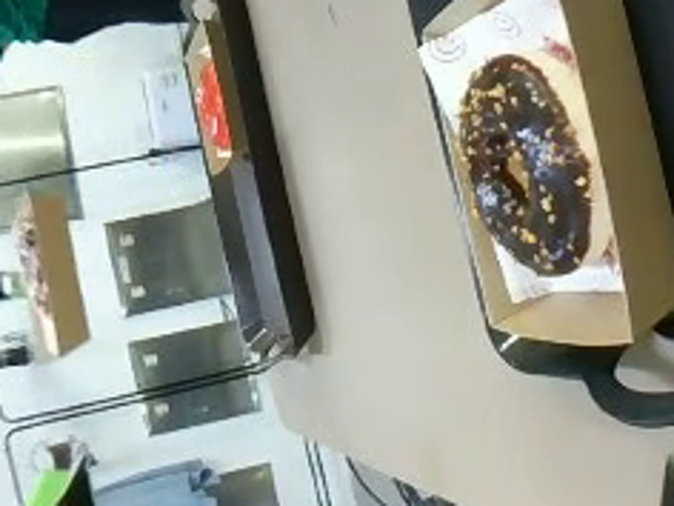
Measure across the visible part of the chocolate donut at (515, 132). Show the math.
Actual span ≈ 9.1 cm
Edge pixels: (492, 62), (562, 274)
Span in pixels = √((562 - 492)² + (274 - 62)²) = 223 px
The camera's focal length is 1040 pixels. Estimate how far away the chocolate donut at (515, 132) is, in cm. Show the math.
Distance from the camera = focal length × actual span / span in pixels = 1040 × 9.1 / 223 = 42.4 cm
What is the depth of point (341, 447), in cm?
96.6
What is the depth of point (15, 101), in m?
4.31
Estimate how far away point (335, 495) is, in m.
4.61
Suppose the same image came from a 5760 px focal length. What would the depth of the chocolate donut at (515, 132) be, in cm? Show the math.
Distance from the camera = focal length × actual span / span in pixels = 5760 × 9.1 / 223 = 235.0 cm
